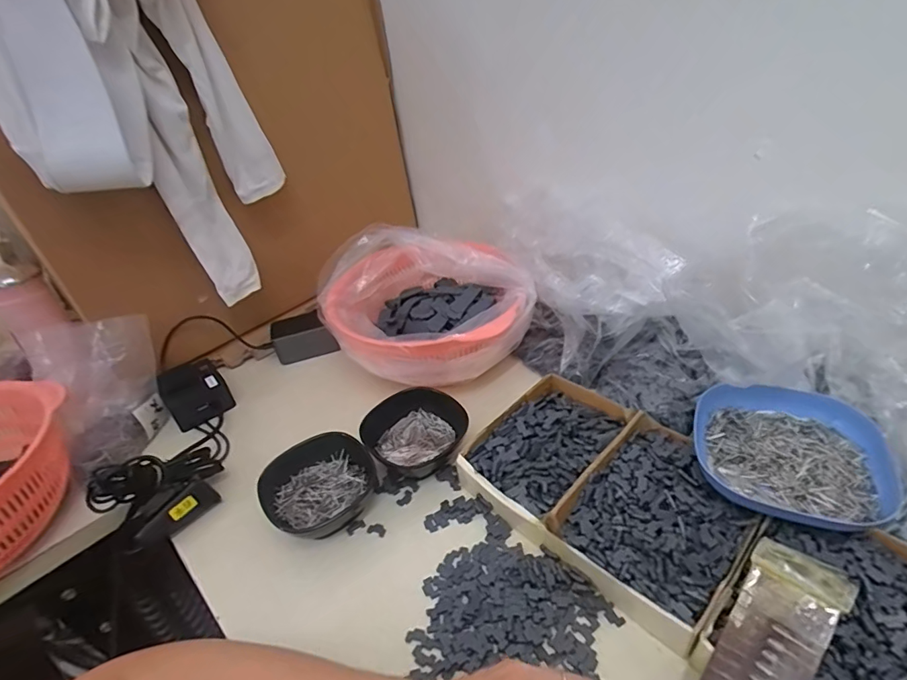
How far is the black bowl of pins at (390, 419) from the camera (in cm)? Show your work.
Opposite edges: (445, 393), (386, 466)
True span ~ 10.5 cm
Span in the image = sqrt((445 - 386)**2 + (466 - 393)**2) = 94 px
Focal length ~ 470 px
Distance from the camera = focal length * true span / span in the image = 470 * 10.5 / 94 = 52.5 cm
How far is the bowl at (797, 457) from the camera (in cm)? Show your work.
Opposite edges: (692, 438), (899, 476)
True span ~ 18.5 cm
Span in the image = sqrt((899 - 692)**2 + (476 - 438)**2) = 210 px
Distance from the camera = focal length * true span / span in the image = 470 * 18.5 / 210 = 41.4 cm
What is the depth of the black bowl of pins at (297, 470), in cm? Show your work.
Opposite edges: (268, 519), (368, 452)
True span ~ 12.3 cm
Span in the image = sqrt((368 - 268)**2 + (519 - 452)**2) = 120 px
Distance from the camera = focal length * true span / span in the image = 470 * 12.3 / 120 = 48.2 cm
